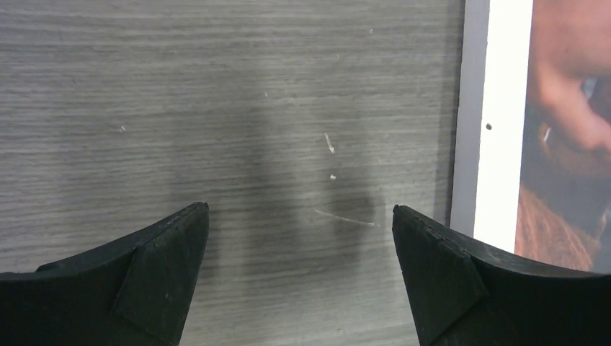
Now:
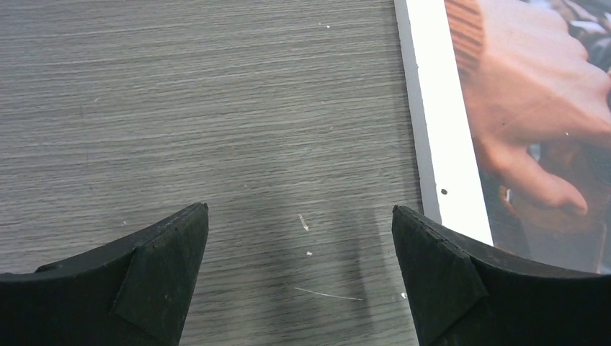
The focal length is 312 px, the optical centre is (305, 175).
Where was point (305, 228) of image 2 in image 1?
[331, 150]
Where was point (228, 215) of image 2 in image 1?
[245, 128]
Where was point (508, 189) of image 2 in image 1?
[548, 128]
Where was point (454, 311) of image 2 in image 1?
on the gripper
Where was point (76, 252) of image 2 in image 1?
[67, 157]
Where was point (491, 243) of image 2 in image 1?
[517, 183]
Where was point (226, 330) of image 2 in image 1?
[243, 247]
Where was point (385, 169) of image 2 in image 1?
[425, 89]
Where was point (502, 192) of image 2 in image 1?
[542, 131]
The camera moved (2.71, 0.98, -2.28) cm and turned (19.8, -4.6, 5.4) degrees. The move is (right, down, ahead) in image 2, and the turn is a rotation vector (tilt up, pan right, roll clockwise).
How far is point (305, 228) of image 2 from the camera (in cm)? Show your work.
Same point in image 1: (331, 150)
Lens distortion: small
Without the rotation = (331, 150) rotated by (-19.8, 4.6, -5.4) degrees = (361, 256)
Parallax in x = 361 − 305 = 56 px
Pixels from centre = 361 − 305 = 56 px
Depth = (focal length × move right − pixels from centre × move ahead) ÷ parallax = (312 × 2.71 − 56 × (-2.28)) ÷ 56 = (845.52 − (-127.68)) ÷ 56 = 973.2 ÷ 56 = 17.4 cm
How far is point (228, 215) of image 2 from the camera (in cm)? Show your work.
Same point in image 1: (245, 128)
Lens distortion: small
Without the rotation = (245, 128) rotated by (-19.8, 4.6, -5.4) degrees = (271, 241)
Parallax in x = 271 − 228 = 43 px
Pixels from centre = 271 − 305 = -34 px
Depth = (focal length × move right − pixels from centre × move ahead) ÷ parallax = (312 × 2.71 − (-34) × (-2.28)) ÷ 43 = (845.52 − 77.52) ÷ 43 = 768 ÷ 43 = 17.9 cm
